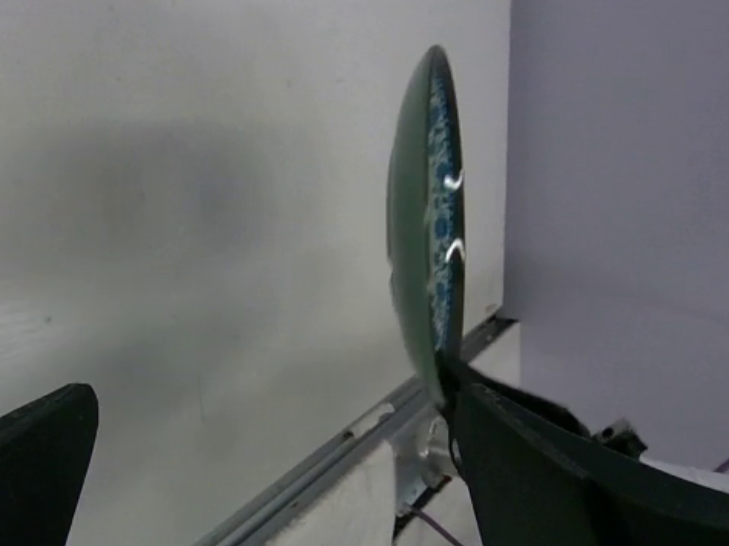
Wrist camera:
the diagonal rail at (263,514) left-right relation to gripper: Left
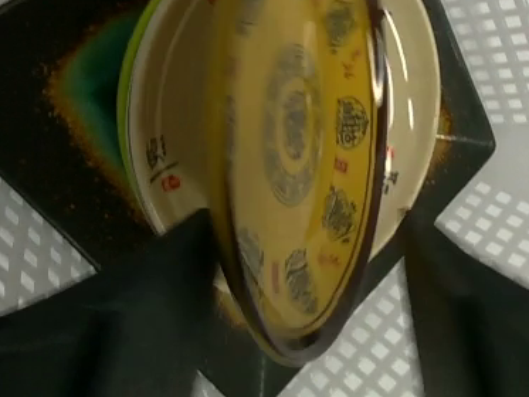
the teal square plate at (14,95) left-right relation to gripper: Left
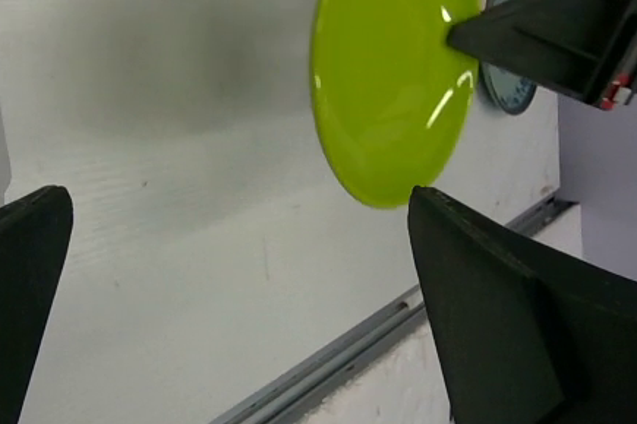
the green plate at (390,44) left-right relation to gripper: Right
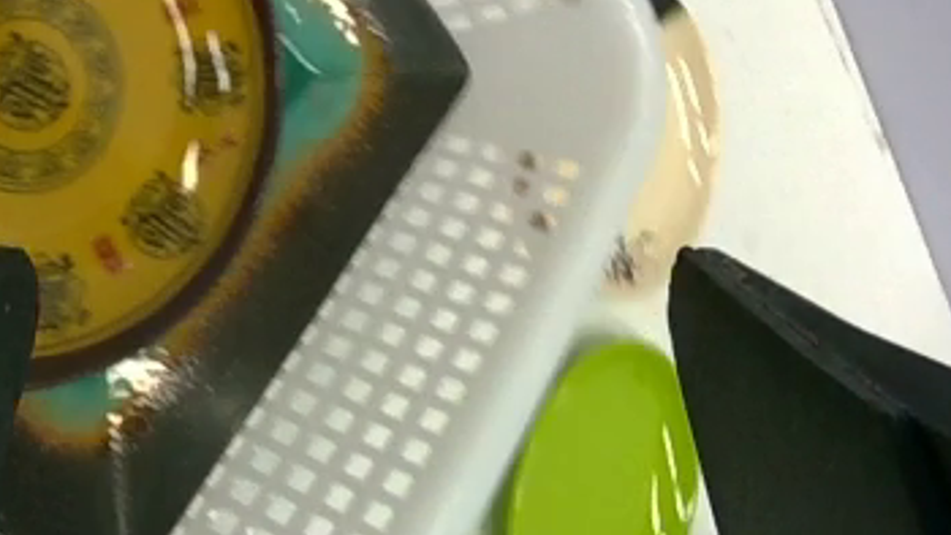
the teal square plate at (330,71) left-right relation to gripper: Left
